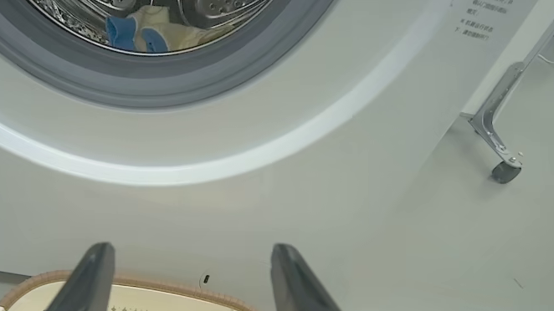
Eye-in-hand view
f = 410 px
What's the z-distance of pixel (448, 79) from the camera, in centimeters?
37.1 centimeters, roughly.
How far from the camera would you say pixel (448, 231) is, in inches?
About 35.8 inches.
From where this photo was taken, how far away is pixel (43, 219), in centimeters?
It's 42.5 centimeters away.
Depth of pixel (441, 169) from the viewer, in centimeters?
109.0 centimeters from the camera.
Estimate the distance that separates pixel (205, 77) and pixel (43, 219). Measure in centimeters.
approx 25.3 centimeters
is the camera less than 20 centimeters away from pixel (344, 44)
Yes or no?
No
